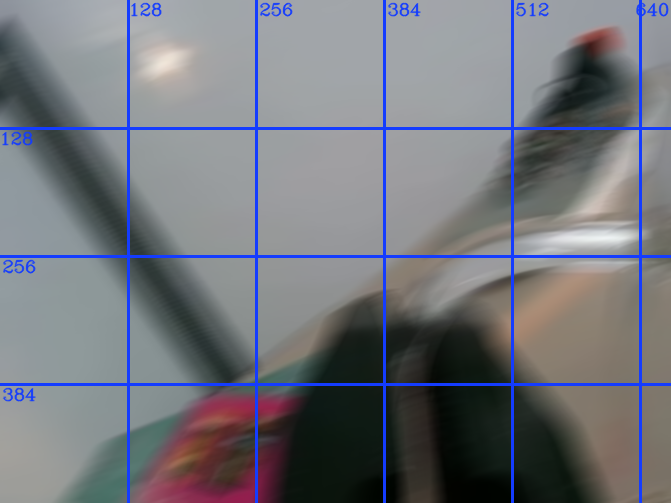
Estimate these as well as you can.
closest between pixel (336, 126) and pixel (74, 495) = pixel (74, 495)
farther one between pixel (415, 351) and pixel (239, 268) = pixel (239, 268)
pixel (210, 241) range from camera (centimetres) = 74.3
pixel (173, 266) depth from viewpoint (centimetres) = 72.9
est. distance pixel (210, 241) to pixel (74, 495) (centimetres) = 37.4
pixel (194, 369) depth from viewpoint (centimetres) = 74.7
